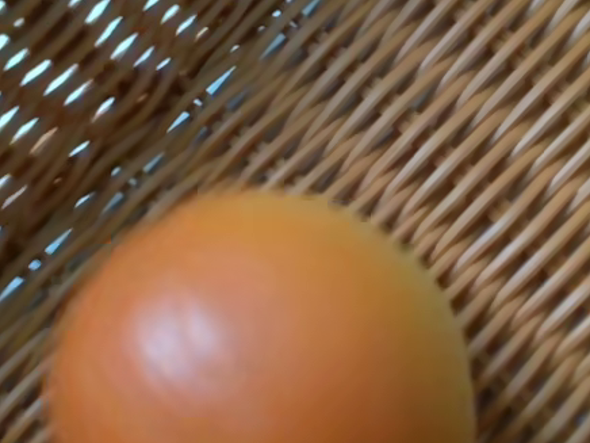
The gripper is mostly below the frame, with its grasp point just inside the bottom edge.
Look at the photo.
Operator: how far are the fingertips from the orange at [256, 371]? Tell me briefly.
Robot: The orange at [256, 371] lies roughly 14 mm from the fingertips.
